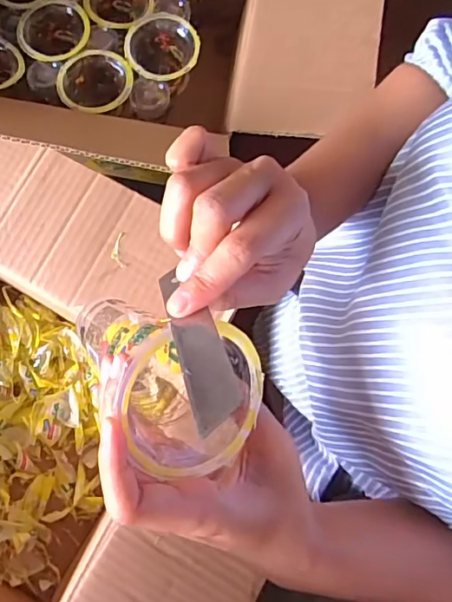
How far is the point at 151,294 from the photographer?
0.410 m

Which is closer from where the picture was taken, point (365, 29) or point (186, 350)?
point (186, 350)

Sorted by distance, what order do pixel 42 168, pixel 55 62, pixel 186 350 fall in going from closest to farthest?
pixel 186 350 → pixel 42 168 → pixel 55 62

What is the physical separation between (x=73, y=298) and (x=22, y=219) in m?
0.086

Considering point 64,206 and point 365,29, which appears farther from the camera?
point 365,29

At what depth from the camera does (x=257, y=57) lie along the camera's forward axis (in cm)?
47.4

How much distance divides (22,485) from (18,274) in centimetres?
21.8

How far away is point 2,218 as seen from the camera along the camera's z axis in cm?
40.2

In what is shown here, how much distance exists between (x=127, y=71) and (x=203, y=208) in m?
0.327

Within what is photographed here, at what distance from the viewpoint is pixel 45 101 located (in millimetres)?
453

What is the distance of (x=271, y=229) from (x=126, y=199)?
0.235 metres

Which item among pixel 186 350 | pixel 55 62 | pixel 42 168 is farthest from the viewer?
pixel 55 62

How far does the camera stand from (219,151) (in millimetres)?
458

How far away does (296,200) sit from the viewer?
22.5 cm

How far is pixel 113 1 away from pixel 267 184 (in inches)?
16.59

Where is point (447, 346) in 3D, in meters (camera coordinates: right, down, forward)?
(0.092, 0.018, 0.253)

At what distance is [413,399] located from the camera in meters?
0.272

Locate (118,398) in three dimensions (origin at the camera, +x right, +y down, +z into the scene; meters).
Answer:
(-0.048, 0.040, 0.209)

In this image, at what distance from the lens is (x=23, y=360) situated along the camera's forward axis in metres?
0.483

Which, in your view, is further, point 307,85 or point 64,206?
point 307,85

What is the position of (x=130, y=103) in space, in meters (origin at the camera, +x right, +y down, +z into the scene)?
(-0.097, -0.196, 0.466)

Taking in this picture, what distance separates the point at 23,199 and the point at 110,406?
0.270 metres

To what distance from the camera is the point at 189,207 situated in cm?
21.4
